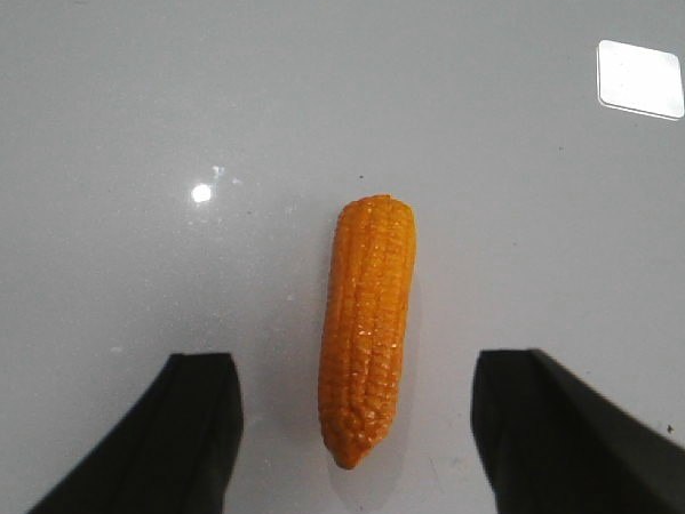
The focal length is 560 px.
What's the camera depth reading for the spot at (443, 428)?
Answer:
0.283 m
Which of the corn at (368, 326) and the spot at (531, 31) is at the front, depth-wise?
Answer:
The corn at (368, 326)
Estimate how far from the lens the spot at (320, 294) is.
Answer:
0.309 m
In this picture, how far from the camera is the spot at (504, 464)?
Answer:
0.095 m
Can you tell how far the spot at (161, 227) is from the camera?
Answer:
0.318 m
Q: distance between the spot at (443, 428) and the corn at (368, 326)?
Answer:
0.069 m
Camera-to-spot at (358, 104) range?
Answer:
0.373 m
